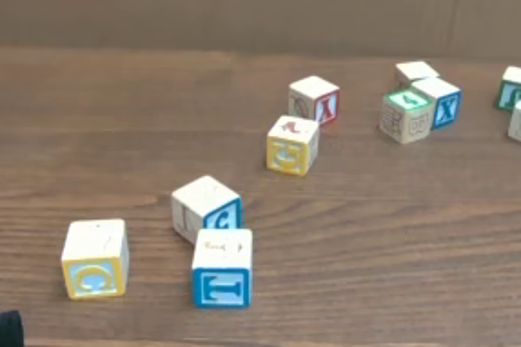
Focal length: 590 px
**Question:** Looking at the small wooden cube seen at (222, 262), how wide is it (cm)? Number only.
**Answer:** 3.0

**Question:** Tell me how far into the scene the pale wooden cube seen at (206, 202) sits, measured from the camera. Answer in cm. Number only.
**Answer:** 34.6

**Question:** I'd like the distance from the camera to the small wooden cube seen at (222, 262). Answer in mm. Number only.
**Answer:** 305

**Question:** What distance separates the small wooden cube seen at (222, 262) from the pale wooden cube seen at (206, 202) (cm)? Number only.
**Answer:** 5.1

